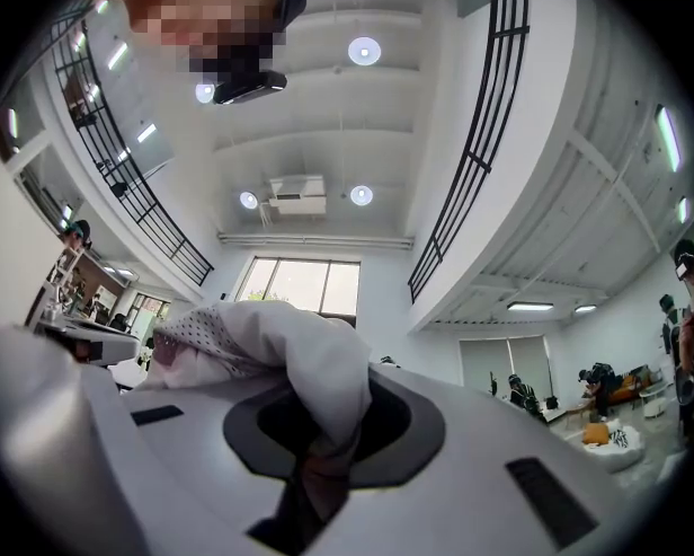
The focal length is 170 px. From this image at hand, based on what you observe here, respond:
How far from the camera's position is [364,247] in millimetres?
5085

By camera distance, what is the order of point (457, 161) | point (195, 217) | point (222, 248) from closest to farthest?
point (457, 161)
point (195, 217)
point (222, 248)

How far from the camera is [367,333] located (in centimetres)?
374.7

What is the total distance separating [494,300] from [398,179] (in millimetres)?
3766

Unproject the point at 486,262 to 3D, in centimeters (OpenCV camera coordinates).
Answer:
(157.7, -17.9, 162.9)

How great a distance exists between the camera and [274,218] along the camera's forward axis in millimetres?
5511

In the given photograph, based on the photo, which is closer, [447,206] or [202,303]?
[447,206]

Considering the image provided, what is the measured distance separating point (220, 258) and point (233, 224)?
1.42 meters

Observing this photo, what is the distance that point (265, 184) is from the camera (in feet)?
15.37

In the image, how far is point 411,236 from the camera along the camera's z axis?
4694mm

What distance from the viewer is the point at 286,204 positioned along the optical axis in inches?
173.63

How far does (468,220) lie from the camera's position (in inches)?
74.90

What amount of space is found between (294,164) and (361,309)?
4381 mm

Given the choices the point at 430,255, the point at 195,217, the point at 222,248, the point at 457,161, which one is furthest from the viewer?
the point at 222,248

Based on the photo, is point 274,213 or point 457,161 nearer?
point 457,161

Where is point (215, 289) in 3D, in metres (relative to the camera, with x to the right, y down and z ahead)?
(-4.008, 0.343, 4.417)

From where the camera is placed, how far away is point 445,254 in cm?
251.8

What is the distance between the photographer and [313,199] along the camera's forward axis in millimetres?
4216

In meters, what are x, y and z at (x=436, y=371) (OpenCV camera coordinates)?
(1.945, 2.016, 3.184)

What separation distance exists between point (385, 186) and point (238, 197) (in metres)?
4.97

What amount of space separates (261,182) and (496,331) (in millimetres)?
7971

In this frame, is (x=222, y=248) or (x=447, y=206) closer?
(x=447, y=206)

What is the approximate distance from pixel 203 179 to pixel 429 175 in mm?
6440
